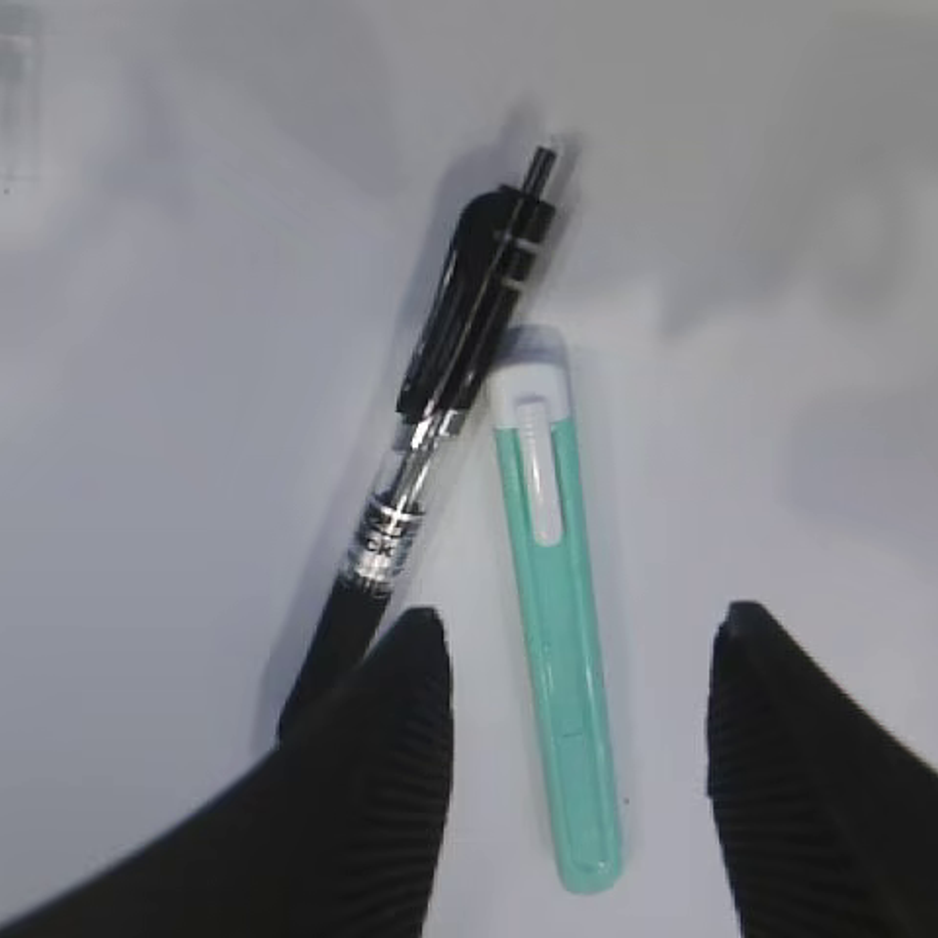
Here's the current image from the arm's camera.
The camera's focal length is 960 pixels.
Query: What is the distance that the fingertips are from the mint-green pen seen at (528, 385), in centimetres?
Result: 7.1
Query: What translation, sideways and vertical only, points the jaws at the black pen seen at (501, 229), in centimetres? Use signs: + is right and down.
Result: (-1.2, -3.4)
